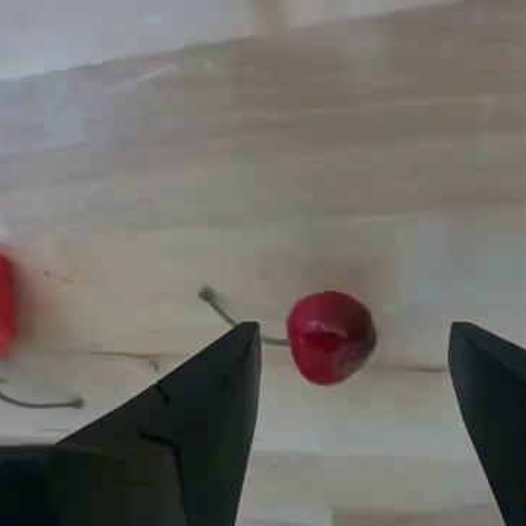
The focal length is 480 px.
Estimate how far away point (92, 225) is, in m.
0.14
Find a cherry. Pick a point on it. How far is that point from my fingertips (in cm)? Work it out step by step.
Where the fingertips would meet: at (367, 342), depth ≈ 10.9 cm
Cherry: at (330, 339), depth ≈ 11.8 cm
Forward = object depth − fingertip depth = 11.8 − 10.9 = 0.9 cm
Right of the fingertips ≈ -0.8 cm
Down from the fingertips ≈ 0.1 cm
Distance = √(forward² + right² + down²) = √(0.9² + (-0.8)² + 0.1²) = 1.2 cm
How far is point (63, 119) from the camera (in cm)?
11.9
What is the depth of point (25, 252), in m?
0.14
